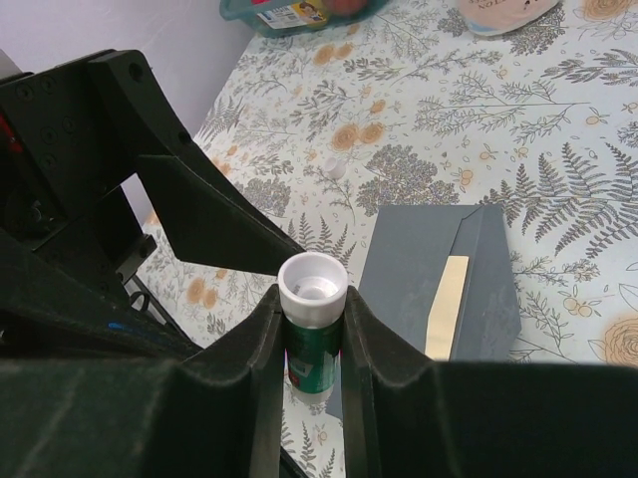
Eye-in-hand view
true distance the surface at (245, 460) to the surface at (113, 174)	14.4 cm
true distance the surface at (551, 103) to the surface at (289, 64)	42.6 cm
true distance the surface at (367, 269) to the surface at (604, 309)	20.3 cm
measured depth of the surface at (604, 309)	27.6 cm
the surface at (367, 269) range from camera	40.7 cm
